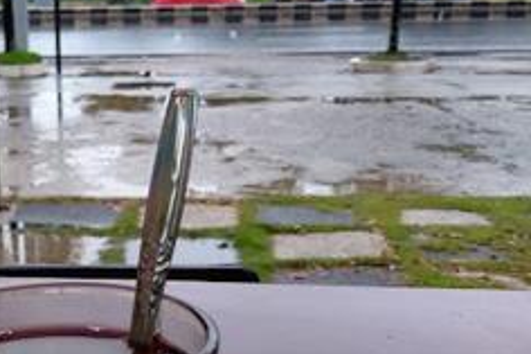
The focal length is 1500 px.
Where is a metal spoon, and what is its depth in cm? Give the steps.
Position in the image: (163, 210)
Edges: (138, 346), (185, 89)
Size in pixels = √((185 − 138)² + (346 − 89)²) = 261 px
Real size ≈ 6.9 cm
Distance from the camera = focal length × real size / size in pixels = 1500 × 6.9 / 261 = 39.7 cm
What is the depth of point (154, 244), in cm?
39.9
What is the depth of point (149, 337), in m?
0.405
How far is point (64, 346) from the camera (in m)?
0.411
